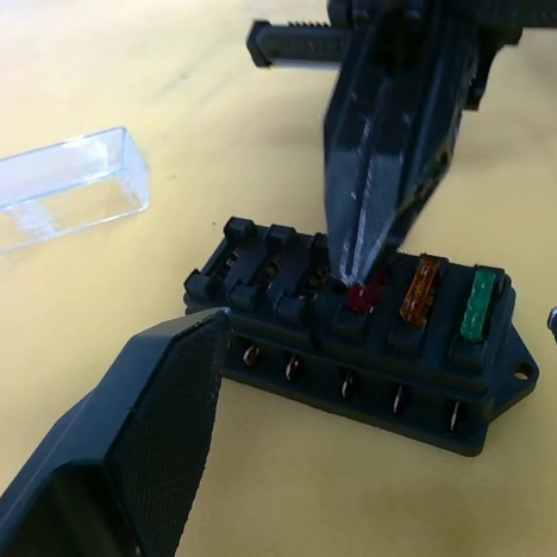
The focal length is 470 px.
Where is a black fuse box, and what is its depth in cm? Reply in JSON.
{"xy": [430, 383], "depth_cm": 12.1}
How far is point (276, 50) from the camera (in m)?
0.170
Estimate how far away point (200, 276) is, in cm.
14.4
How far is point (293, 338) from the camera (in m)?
0.131
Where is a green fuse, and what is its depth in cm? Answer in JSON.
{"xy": [471, 327], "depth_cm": 11.7}
